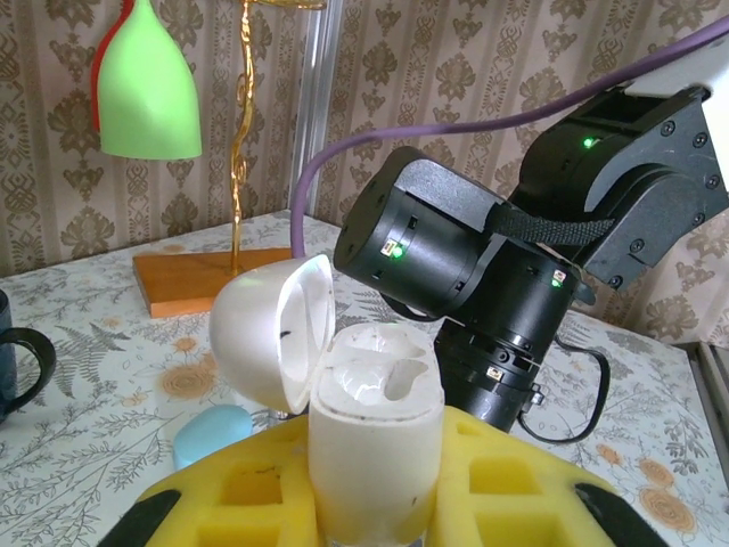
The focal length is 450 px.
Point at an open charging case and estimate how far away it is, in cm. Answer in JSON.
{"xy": [376, 426], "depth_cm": 5.8}
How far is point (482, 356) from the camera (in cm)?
22.0
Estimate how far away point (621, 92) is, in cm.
22.3
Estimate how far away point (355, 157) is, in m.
0.847
